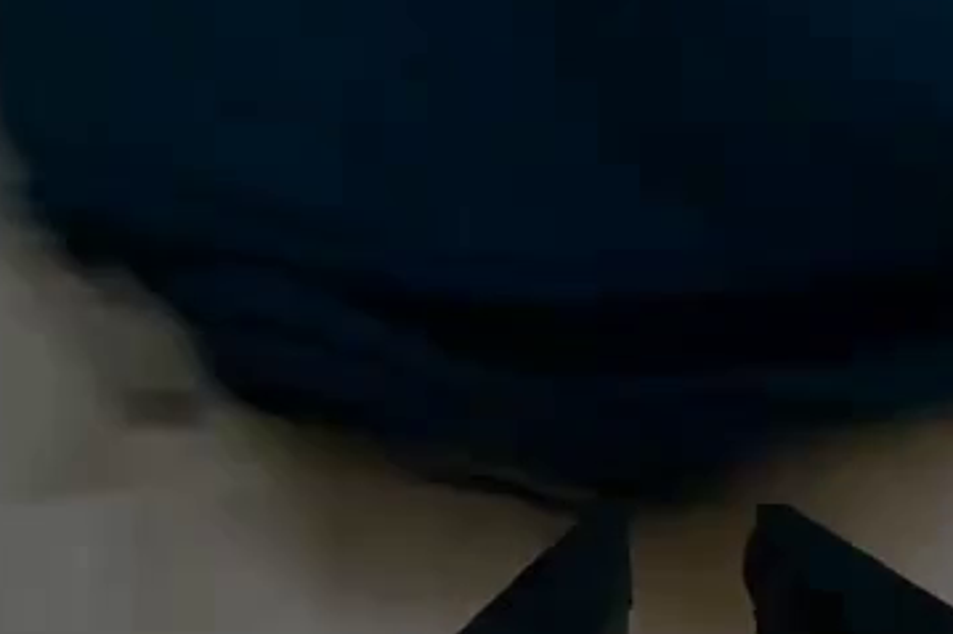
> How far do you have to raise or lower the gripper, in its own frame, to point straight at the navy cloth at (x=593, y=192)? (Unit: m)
The up/down offset of the navy cloth at (x=593, y=192) from the tool axis, in the tool frame, is 0.035m up.
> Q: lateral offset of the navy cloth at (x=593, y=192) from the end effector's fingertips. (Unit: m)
Centering the tool tip on the navy cloth at (x=593, y=192) calls for a sideways translation of 0.013m to the left.
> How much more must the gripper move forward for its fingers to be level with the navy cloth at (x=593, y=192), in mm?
Depth-wise, along the approach, the navy cloth at (x=593, y=192) lies in front of the fingers by 62mm.
